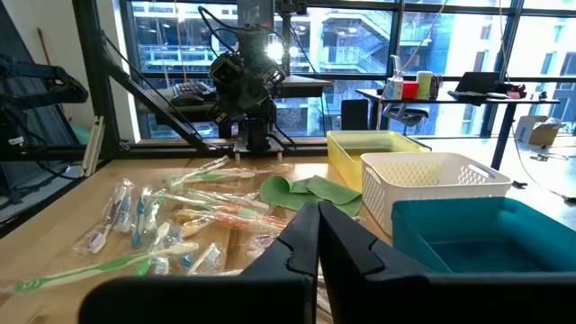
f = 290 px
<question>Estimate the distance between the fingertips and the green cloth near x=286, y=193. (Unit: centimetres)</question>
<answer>About 43.5 cm</answer>
